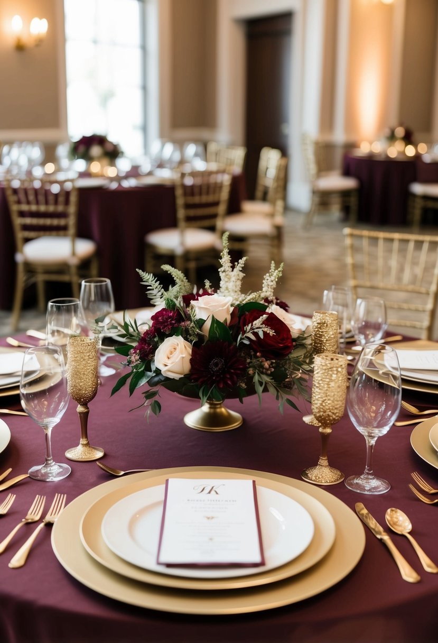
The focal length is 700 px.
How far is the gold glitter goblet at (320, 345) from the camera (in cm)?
124.2
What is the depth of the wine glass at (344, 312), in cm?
157.1
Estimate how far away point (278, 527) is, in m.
0.86
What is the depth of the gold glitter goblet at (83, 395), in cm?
110.9
